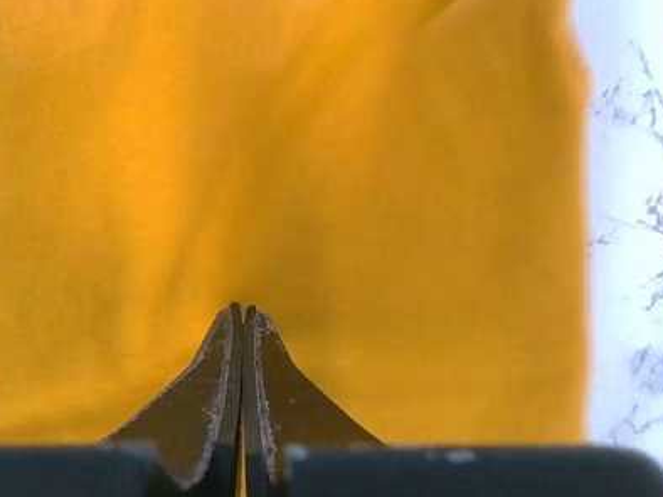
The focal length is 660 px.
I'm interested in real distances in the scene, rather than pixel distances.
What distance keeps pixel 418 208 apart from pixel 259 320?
0.052m

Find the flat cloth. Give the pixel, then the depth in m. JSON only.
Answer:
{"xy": [54, 164], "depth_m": 0.153}

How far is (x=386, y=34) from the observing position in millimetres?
164

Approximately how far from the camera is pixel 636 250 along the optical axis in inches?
7.27

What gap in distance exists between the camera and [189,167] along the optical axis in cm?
15.8

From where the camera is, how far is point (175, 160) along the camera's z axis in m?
0.157

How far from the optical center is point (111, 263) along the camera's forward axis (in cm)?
15.6

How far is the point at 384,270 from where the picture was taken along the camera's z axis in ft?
0.542

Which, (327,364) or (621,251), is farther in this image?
(621,251)

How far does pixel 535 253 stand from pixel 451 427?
0.048 metres

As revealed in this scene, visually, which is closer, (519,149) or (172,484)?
(172,484)

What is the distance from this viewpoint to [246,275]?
0.161m

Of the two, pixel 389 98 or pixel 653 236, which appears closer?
pixel 389 98

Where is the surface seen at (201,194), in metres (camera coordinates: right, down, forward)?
(-0.032, -0.013, 0.159)

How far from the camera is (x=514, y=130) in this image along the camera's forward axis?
16.9 cm

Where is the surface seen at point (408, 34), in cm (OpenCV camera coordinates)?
(1.9, -5.3, 16.4)

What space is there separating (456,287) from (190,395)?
9.0 centimetres
